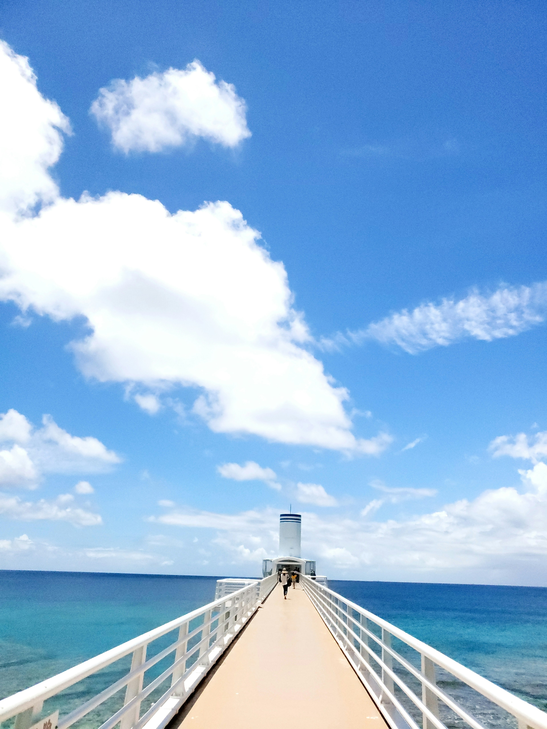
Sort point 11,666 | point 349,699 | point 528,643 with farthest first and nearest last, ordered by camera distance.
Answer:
point 528,643 → point 11,666 → point 349,699

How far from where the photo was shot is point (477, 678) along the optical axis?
10.8 feet

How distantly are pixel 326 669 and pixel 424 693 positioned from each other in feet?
14.4

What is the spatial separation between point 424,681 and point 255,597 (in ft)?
52.3

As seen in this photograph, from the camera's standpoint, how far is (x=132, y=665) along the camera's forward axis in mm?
4629

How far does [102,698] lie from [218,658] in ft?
19.7

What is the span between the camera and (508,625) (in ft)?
213

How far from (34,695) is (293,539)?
51197 millimetres

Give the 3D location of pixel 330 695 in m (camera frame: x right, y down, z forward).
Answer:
(0.75, 4.39, 6.52)

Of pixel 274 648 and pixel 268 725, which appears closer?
pixel 268 725

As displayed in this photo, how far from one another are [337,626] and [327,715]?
6385 mm

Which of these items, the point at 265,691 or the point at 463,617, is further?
the point at 463,617

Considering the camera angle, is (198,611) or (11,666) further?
(11,666)

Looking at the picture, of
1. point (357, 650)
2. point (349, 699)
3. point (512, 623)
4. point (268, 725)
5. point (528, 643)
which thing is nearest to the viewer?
point (268, 725)

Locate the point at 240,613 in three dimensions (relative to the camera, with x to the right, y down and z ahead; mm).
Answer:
(-932, 7036, 13922)

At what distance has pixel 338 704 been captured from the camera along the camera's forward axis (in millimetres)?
6133

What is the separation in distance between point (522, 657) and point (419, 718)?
2656 centimetres

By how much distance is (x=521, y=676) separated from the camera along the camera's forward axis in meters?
27.4

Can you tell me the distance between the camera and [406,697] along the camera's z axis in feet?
59.9

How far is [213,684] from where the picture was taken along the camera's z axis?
6938 millimetres

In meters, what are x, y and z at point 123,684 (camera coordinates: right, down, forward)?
(-1.20, 2.56, 3.93)

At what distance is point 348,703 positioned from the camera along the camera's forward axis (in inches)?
244

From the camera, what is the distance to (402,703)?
18266 millimetres
